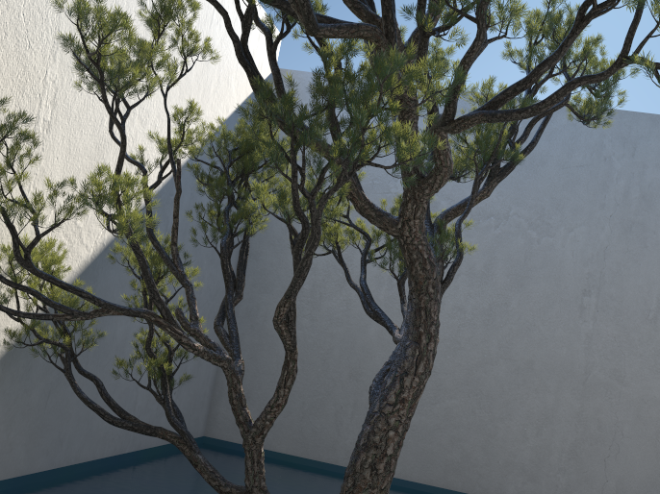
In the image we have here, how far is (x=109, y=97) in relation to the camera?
4114mm

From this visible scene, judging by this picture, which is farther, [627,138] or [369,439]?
[627,138]

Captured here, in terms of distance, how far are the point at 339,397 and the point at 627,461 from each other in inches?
77.7

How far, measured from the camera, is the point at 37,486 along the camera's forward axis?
3.91 m

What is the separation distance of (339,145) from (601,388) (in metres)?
3.89

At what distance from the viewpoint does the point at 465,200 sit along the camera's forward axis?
3.35 metres

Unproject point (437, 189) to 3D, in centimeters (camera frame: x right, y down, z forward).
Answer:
(37, -19, 291)

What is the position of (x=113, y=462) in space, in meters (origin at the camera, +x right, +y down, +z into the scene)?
(-1.21, 1.21, 4.74)

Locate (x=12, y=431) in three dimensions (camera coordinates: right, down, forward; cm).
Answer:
(-139, 81, 374)

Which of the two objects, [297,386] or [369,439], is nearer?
[369,439]

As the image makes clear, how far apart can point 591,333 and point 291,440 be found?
219 centimetres

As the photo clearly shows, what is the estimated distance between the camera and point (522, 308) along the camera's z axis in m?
5.75

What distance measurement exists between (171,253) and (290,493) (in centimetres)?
216

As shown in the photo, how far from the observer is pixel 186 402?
5.67m

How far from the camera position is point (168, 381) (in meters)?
3.50

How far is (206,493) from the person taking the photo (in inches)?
174

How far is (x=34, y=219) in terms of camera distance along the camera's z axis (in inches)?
105

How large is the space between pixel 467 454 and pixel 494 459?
7.2 inches

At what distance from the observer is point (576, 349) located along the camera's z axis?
564cm

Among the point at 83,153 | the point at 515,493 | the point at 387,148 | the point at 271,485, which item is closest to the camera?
the point at 387,148

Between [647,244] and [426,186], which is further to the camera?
[647,244]

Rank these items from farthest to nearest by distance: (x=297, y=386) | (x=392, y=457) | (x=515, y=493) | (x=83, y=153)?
1. (x=297, y=386)
2. (x=515, y=493)
3. (x=83, y=153)
4. (x=392, y=457)

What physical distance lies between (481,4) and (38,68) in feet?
6.83
